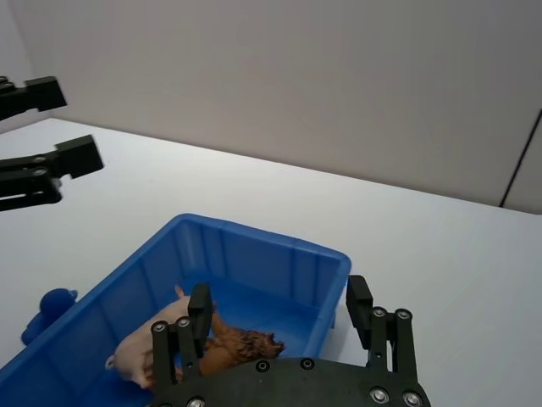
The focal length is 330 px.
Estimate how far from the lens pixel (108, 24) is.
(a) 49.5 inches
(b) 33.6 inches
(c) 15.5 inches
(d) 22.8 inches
d
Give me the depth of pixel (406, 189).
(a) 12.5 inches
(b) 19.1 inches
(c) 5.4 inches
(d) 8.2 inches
b
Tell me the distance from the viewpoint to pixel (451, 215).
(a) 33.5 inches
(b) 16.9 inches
b
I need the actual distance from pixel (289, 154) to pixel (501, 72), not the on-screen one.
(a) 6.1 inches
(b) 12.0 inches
b
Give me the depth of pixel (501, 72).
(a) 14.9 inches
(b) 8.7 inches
a
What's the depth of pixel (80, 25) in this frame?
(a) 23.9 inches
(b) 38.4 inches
a
